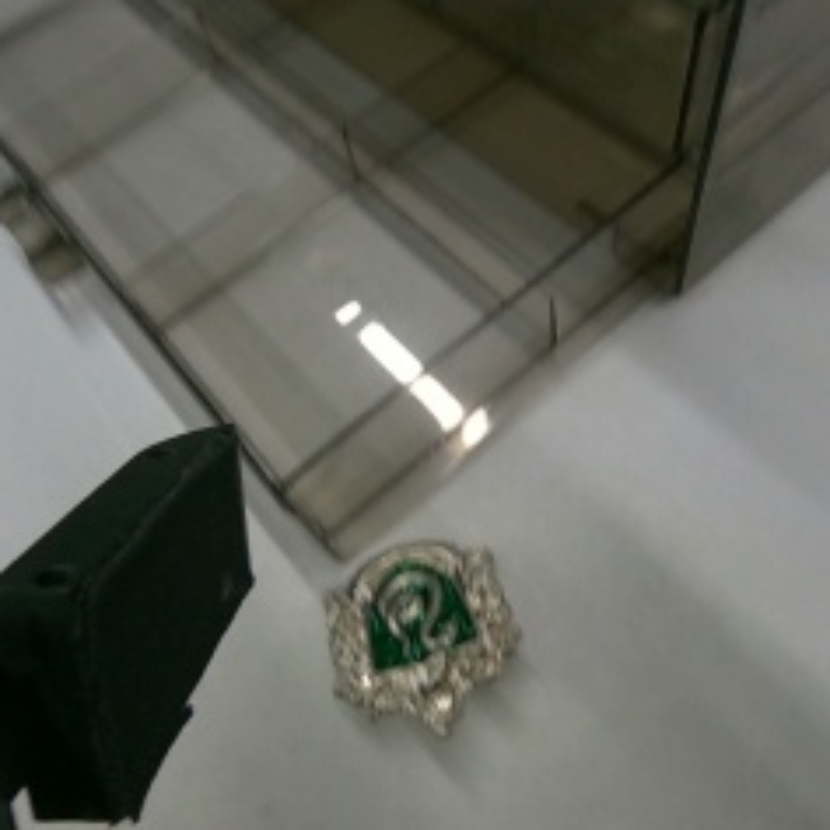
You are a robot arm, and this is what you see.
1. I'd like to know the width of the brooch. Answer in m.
0.034 m
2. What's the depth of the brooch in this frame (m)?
0.133 m
